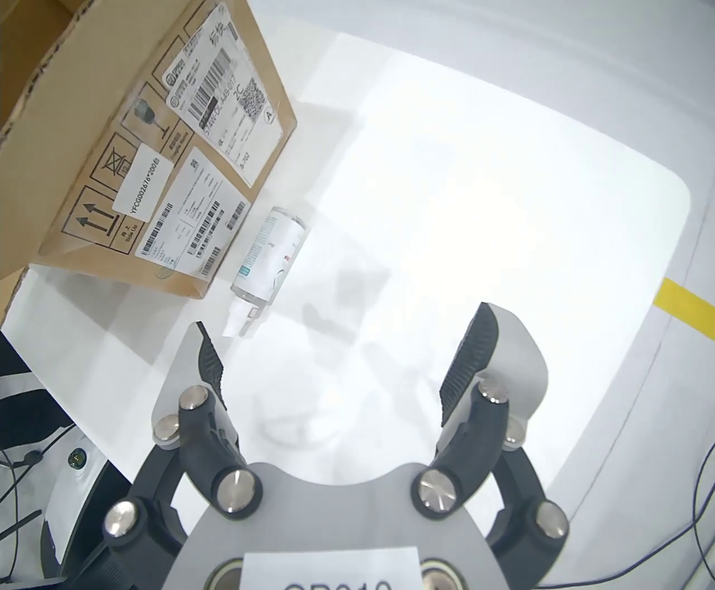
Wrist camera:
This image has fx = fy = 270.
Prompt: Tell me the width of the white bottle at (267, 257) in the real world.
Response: 4.2 cm.

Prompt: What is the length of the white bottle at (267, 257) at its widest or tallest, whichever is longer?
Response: 14.5 cm.

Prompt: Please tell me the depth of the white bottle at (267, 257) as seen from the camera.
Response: 26.7 cm.

